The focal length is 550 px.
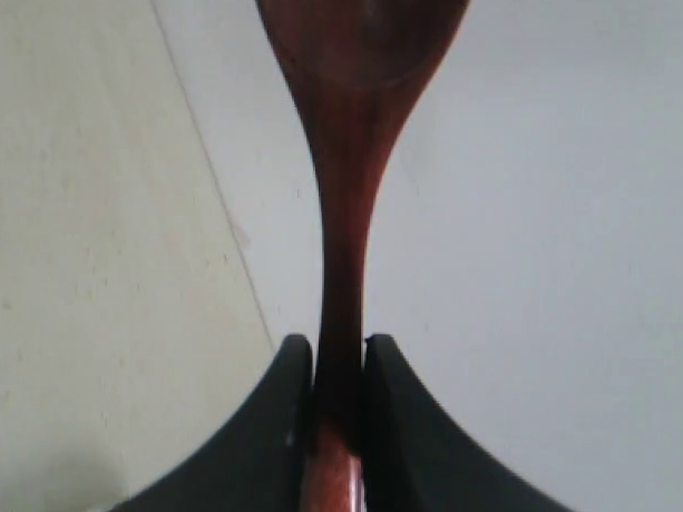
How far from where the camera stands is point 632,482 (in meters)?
0.291

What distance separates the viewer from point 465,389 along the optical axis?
33.0 centimetres

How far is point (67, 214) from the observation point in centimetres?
30.3

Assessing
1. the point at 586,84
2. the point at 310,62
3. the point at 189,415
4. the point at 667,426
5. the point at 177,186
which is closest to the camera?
the point at 310,62

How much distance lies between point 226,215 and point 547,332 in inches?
8.96

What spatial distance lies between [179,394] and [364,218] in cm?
27.3

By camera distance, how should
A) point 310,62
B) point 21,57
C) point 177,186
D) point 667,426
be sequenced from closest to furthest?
1. point 310,62
2. point 667,426
3. point 21,57
4. point 177,186

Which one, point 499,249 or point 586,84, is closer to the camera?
point 586,84

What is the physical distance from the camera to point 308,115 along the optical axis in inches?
3.89

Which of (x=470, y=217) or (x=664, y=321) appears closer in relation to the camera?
(x=664, y=321)

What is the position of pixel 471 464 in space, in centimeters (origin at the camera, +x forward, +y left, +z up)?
(7.3, -1.7, -2.7)

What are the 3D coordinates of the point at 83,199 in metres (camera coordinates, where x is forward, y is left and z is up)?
(0.312, 0.146, 0.032)

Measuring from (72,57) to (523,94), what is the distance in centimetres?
25.7

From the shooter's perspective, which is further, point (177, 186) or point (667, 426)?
point (177, 186)

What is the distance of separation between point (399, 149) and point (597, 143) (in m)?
0.102

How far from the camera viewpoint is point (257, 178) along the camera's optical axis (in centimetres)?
37.0

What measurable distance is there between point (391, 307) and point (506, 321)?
71 millimetres

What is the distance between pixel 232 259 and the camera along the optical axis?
39.3cm

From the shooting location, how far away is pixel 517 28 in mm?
258

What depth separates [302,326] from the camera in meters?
0.386

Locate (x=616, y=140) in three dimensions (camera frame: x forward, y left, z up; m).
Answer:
(0.252, -0.126, 0.053)

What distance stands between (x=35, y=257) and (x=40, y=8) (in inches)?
5.74

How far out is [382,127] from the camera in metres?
0.099
